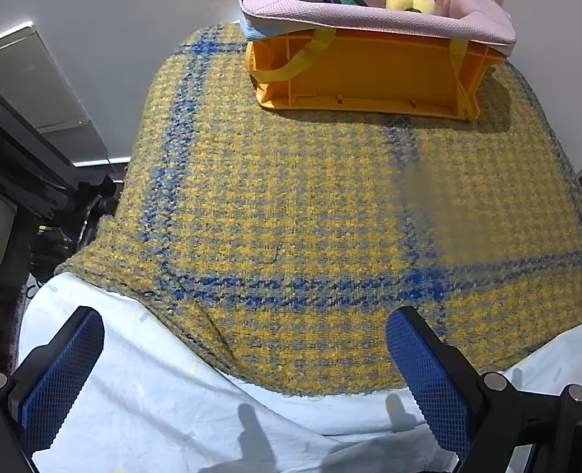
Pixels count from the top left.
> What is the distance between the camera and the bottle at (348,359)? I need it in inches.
I can't find the bottle in this picture.
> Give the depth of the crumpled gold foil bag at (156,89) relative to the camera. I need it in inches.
I can't spot any crumpled gold foil bag.
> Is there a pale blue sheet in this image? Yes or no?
Yes
